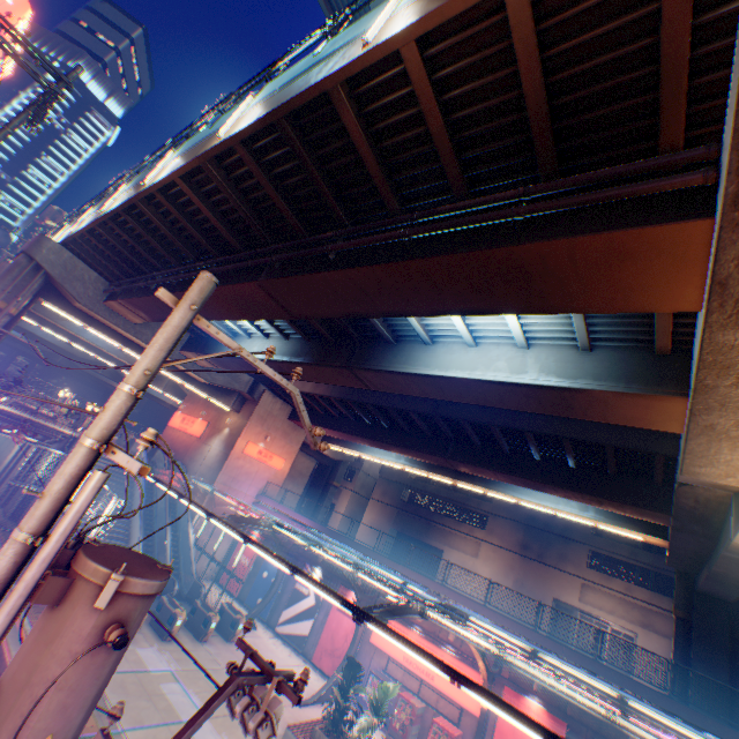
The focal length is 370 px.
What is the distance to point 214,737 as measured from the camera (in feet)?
42.3

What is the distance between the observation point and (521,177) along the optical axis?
7.34 m

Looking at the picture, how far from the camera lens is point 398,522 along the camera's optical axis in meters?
46.2

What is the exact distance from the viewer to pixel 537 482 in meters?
20.1

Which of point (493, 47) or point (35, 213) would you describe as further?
point (35, 213)

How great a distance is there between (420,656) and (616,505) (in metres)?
15.6

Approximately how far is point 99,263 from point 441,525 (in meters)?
40.4

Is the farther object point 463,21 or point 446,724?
point 446,724

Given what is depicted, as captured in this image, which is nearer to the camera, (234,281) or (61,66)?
(234,281)

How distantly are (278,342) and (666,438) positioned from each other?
60.1 feet

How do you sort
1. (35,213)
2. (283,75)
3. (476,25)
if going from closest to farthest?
(476,25)
(283,75)
(35,213)

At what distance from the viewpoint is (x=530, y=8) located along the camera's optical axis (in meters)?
5.19

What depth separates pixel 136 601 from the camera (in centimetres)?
331

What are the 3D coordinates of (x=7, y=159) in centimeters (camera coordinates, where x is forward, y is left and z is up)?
(7238, 7090, 4105)

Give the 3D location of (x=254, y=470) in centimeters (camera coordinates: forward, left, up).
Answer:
(3155, 981, -863)

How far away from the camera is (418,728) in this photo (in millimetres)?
17578

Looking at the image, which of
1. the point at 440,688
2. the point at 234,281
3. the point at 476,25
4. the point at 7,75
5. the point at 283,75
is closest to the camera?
the point at 476,25

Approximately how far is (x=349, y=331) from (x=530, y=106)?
10730mm

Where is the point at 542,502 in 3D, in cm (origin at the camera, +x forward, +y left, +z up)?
(2430, -1135, -877)

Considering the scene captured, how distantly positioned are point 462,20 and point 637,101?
9.88ft

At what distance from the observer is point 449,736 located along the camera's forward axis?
639 inches

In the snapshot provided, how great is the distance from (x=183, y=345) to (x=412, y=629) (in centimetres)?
2323

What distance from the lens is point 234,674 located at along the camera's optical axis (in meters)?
4.60
